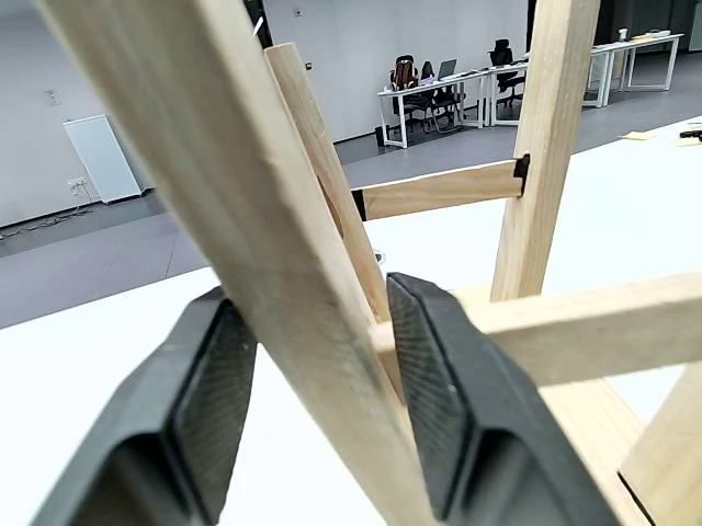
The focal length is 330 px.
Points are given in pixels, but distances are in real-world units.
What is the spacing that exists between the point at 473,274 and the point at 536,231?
0.475 ft

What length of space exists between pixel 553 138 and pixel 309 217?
19.0cm

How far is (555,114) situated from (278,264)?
0.195 m

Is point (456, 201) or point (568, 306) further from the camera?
point (456, 201)

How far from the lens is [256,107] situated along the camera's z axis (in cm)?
5.5

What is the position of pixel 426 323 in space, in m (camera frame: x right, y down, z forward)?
(0.015, 0.009, 0.066)

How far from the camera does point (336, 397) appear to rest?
0.281ft

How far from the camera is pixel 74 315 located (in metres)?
0.419

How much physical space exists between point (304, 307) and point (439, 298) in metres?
0.029

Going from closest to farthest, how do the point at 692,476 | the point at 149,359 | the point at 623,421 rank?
1. the point at 149,359
2. the point at 692,476
3. the point at 623,421

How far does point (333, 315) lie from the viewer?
0.074m

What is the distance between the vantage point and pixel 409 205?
0.764ft

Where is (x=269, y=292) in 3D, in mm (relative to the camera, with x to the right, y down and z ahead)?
(-17, 3, 71)

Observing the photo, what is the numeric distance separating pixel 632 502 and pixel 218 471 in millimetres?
203

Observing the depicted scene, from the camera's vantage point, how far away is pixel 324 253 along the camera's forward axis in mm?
69

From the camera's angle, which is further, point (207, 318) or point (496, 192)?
point (496, 192)

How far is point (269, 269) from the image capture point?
2.68 inches

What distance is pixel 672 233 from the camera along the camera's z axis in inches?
14.18

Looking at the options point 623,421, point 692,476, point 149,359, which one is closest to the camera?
point 149,359

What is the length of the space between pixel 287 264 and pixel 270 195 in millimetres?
14

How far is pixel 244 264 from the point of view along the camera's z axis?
0.067 m

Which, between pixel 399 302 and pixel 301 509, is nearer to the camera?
pixel 399 302

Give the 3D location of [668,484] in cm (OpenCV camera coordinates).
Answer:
(14.1, 9.1, 14.3)
